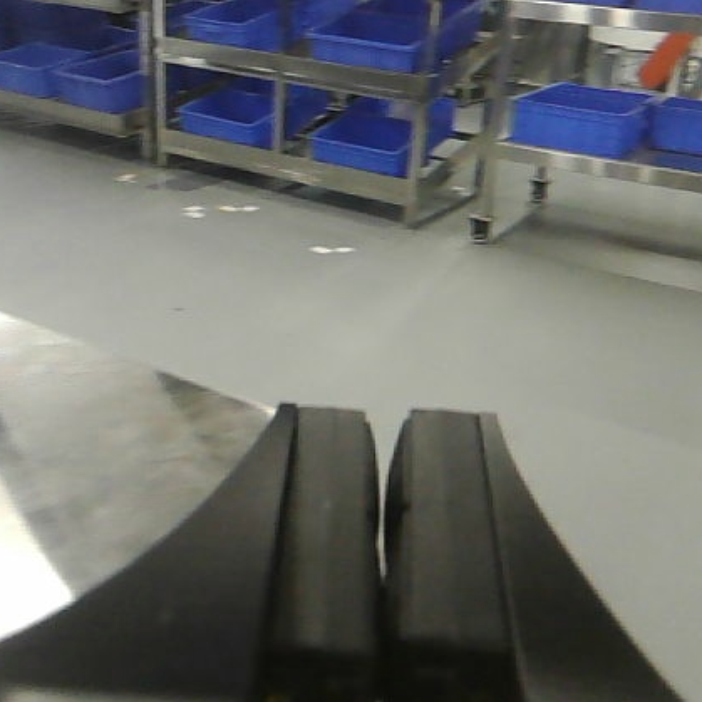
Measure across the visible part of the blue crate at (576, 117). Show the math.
Real size: about 44.3 cm
Opposite edges: (515, 109), (646, 128)
Size in pixels = sqrt((646 - 515)^2 + (128 - 109)^2) = 132 px
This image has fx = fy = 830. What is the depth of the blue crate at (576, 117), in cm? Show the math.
Depth = focal length * real size / size in pixels = 830 * 44.3 / 132 = 278.6 cm
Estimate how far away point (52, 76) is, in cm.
327.0
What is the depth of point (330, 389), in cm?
191.1
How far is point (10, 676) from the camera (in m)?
0.060
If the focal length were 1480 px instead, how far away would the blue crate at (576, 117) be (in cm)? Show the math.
Depth = focal length * real size / size in pixels = 1480 * 44.3 / 132 = 496.7 cm
